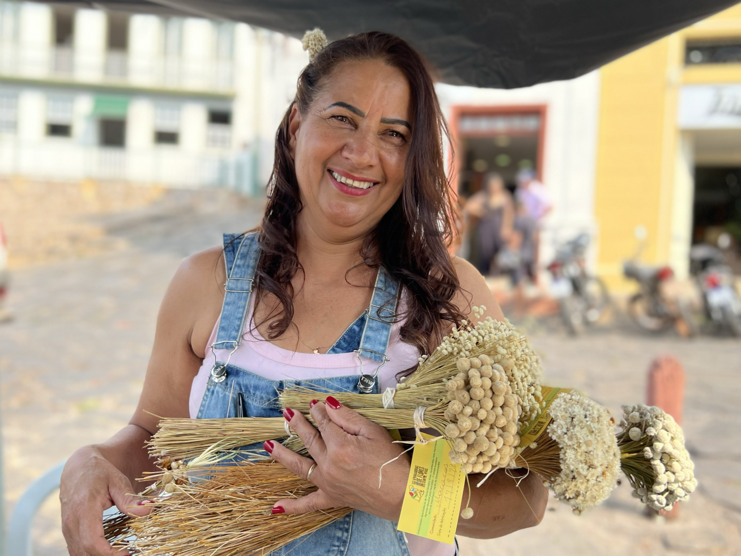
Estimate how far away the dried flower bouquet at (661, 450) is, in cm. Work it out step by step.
Endpoints: (636, 404), (671, 507)
Real size ≈ 19.9 cm
Size in pixels = sqrt((671 - 636)^2 + (507 - 404)^2) = 109 px
Focal length ≈ 680 px
Depth = focal length * real size / size in pixels = 680 * 19.9 / 109 = 124.1 cm
